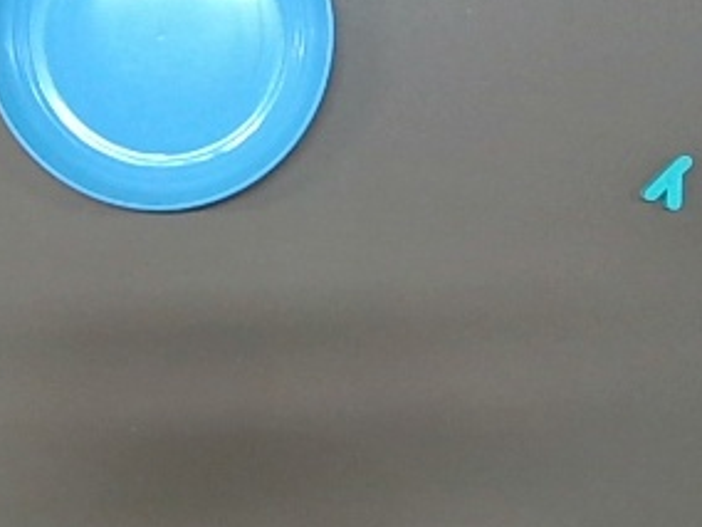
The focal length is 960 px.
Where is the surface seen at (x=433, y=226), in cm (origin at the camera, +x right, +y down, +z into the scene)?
(4.8, -2.2, 57.6)

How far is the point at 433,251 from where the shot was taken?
0.58 metres

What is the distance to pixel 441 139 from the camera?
1.863ft

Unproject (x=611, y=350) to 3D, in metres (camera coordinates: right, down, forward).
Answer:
(0.158, 0.052, 0.599)

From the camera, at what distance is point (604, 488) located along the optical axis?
24.20 inches

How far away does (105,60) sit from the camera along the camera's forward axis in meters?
0.54

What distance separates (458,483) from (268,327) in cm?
15.4

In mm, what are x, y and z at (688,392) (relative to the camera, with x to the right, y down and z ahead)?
(206, 78, 608)

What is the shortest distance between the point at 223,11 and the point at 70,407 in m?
0.26

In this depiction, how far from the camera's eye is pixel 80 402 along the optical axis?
0.58 meters

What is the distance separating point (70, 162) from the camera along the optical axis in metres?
0.54

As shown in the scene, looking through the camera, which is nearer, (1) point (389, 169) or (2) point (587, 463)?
(1) point (389, 169)

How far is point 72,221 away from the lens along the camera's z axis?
0.56 meters

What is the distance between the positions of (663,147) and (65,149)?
35.0cm

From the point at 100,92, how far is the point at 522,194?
0.836 ft

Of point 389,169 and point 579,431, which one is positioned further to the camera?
point 579,431

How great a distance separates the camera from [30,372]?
1.881ft

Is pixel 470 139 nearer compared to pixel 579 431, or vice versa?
pixel 470 139

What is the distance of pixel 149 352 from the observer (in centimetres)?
57.7

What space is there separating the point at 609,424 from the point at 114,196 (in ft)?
1.08

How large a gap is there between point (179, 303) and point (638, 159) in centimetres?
28.6
